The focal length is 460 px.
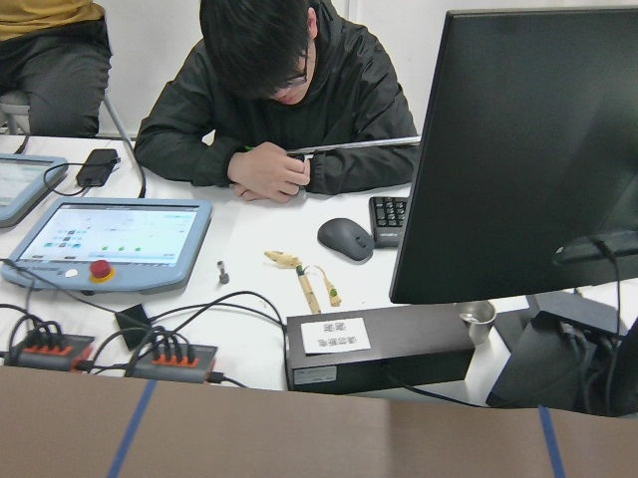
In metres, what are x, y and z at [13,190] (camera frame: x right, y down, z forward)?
(-0.592, -0.091, 0.887)

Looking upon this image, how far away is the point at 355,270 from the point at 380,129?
33.7 cm

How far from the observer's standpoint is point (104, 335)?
0.658 m

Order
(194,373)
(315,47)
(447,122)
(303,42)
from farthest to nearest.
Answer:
1. (315,47)
2. (303,42)
3. (194,373)
4. (447,122)

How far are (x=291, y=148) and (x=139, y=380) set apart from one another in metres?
0.705

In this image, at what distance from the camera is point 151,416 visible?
453 millimetres

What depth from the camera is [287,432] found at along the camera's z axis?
0.441 meters

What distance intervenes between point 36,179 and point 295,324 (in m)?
0.653

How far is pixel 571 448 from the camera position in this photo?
428 mm

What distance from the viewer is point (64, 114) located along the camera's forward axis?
1168 millimetres

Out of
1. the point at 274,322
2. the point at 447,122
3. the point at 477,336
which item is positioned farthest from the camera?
the point at 274,322

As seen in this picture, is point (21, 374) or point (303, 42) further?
point (303, 42)

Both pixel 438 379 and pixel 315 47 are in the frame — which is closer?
pixel 438 379

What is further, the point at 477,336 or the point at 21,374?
the point at 477,336

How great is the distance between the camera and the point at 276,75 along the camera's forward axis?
0.793m

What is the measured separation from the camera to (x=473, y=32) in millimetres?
319

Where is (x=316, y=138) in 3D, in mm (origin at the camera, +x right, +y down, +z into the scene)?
(-9, -227, 1058)

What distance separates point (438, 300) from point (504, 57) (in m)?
0.279

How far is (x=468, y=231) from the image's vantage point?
453 millimetres

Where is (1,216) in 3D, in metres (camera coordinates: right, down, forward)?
(-0.569, -0.038, 0.821)

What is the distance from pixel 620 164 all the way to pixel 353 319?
0.338m

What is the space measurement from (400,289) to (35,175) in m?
0.805

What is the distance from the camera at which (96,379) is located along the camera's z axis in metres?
0.484
